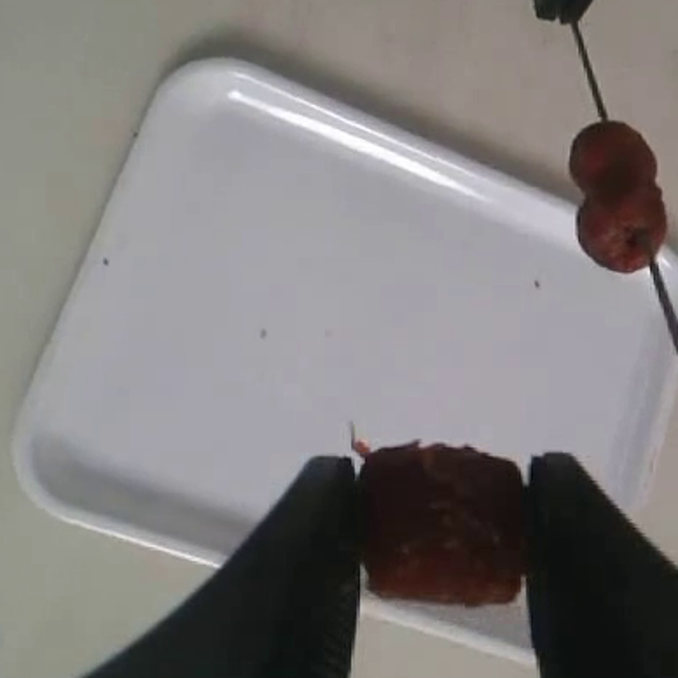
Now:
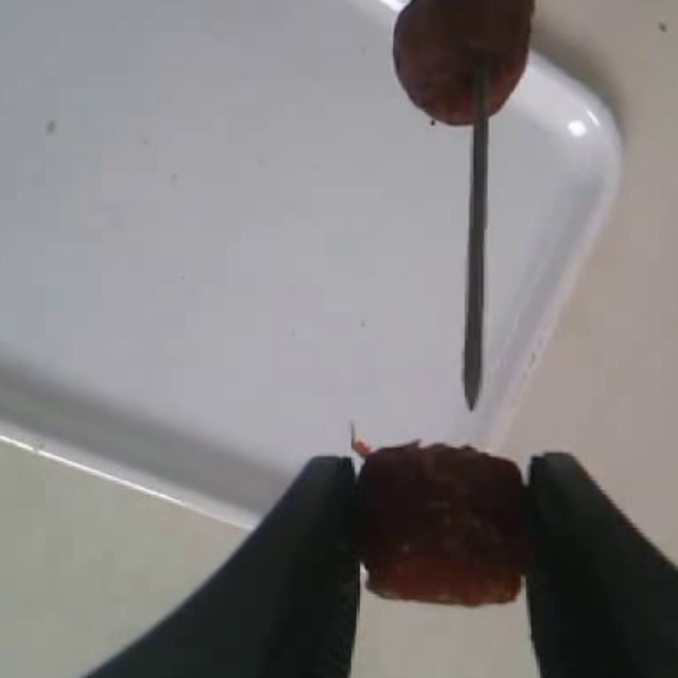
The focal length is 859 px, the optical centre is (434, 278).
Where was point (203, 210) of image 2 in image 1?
[370, 379]
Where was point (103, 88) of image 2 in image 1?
[290, 299]
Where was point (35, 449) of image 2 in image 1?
hidden
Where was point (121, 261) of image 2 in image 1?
[315, 427]
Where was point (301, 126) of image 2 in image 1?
[435, 304]
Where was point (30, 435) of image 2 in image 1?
hidden
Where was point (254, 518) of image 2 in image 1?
[439, 627]
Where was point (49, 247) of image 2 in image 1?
[263, 423]
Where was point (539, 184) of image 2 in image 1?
[628, 320]
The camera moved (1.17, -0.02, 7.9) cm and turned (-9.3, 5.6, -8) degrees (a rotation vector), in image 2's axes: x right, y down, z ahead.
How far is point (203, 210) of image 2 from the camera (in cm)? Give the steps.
Same point in image 1: (370, 379)
Lens distortion: small
With the camera's turn undone = (370, 379) rotated by (9.3, -5.6, 8) degrees = (281, 224)
Shift in x = 281 - 203 = 78 px
Pixels from centre = 281 - 434 = -153 px
Depth = (focal length · move right - pixels from centre · move ahead) / shift = (859 · 1.17 - (-153) · 7.9) / 78 = (1005.03 - (-1208.7)) / 78 = 2213.73 / 78 = 28.4 cm
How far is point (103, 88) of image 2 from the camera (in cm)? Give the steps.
Same point in image 1: (290, 299)
Lens distortion: small
With the camera's turn undone = (290, 299) rotated by (9.3, -5.6, 8) degrees = (208, 131)
Shift in x = 208 - 103 = 105 px
Pixels from centre = 208 - 434 = -226 px
Depth = (focal length · move right - pixels from centre · move ahead) / shift = (859 · 1.17 - (-226) · 7.9) / 105 = (1005.03 - (-1785.4)) / 105 = 2790.43 / 105 = 26.6 cm
